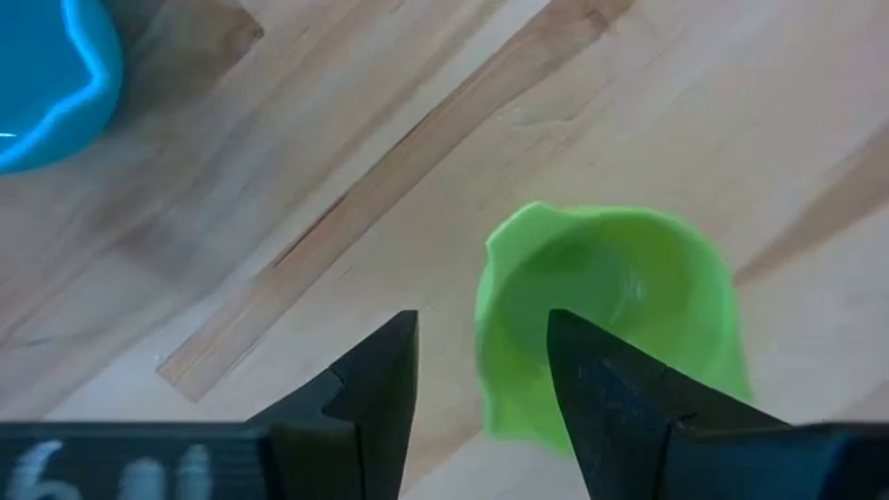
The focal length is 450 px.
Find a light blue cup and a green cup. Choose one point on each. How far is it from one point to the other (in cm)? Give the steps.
Light blue cup: pixel (63, 54), depth ≈ 11.2 cm
Green cup: pixel (616, 263), depth ≈ 13.0 cm
Gap across the image ≈ 15.5 cm
Depth gap = 13.0 - 11.2 = 1.8 cm
Straight-line distance = √(gap across the image² + depth gap²) = √(15.5² + 1.8²) = 15.6 cm
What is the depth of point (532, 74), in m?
0.12
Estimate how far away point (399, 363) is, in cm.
7.9
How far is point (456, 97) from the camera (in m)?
0.13
